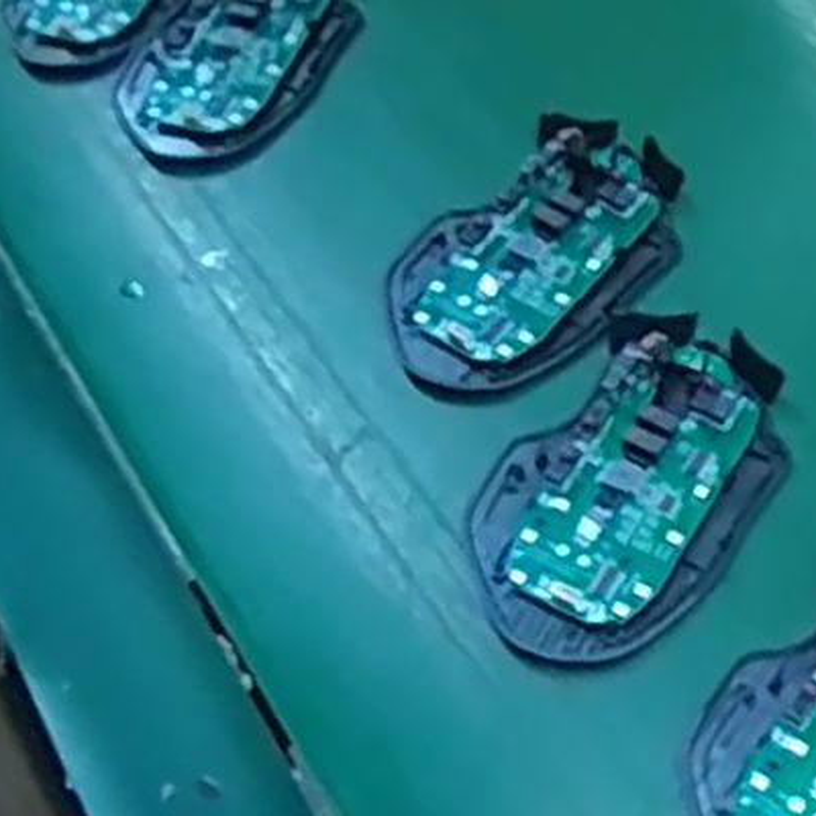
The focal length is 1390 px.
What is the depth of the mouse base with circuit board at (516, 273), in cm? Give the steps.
Edges: (412, 379), (657, 143)
Real span ≈ 11.3 cm
Apparent span = √((657 - 412)² + (379 - 143)²) = 340 px
Distance from the camera = focal length × real span / apparent span = 1390 × 11.3 / 340 = 46.2 cm
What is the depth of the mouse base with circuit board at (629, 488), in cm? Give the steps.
Edges: (753, 347), (503, 642)
Real span ≈ 11.4 cm
Apparent span = √((753 - 503)² + (642 - 347)²) = 387 px
Distance from the camera = focal length × real span / apparent span = 1390 × 11.4 / 387 = 40.9 cm
